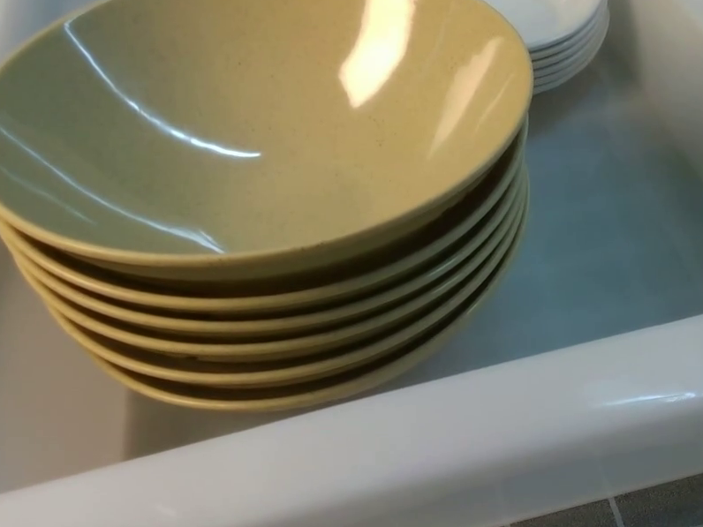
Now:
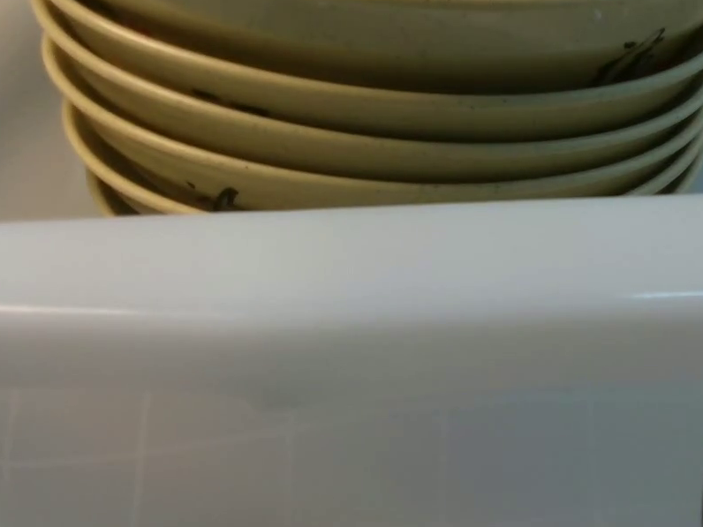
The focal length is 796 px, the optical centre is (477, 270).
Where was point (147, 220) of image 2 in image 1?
[174, 468]
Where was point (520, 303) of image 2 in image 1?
[393, 486]
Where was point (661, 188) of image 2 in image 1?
[494, 268]
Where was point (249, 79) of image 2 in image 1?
[195, 311]
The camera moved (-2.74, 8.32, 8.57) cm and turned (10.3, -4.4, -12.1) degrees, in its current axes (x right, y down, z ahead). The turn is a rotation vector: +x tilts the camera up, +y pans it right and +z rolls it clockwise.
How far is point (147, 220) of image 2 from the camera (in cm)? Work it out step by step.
In image 1: (174, 468)
Lens distortion: small
With the camera's turn undone = (174, 468) rotated by (-10.3, 4.4, 12.1) degrees = (177, 554)
Parallax in y = 554 − 220 = 334 px
Pixels from centre = 554 − 270 = 284 px
Depth = (focal length × move down − pixels from centre × move ahead) / parallax = (796 × 8.32 − 284 × 8.57) / 334 = (6622.72 − 2433.88) / 334 = 4188.84 / 334 = 12.5 cm
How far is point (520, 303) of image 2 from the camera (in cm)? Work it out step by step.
In image 1: (393, 486)
Lens distortion: small
With the camera's turn undone = (393, 486) rotated by (-10.3, 4.4, 12.1) degrees = (389, 628)
Parallax in y = 628 − 303 = 325 px
Pixels from centre = 628 − 270 = 358 px
Depth = (focal length × move down − pixels from centre × move ahead) / parallax = (796 × 8.32 − 358 × 8.57) / 325 = (6622.72 − 3068.06) / 325 = 3554.66 / 325 = 10.9 cm
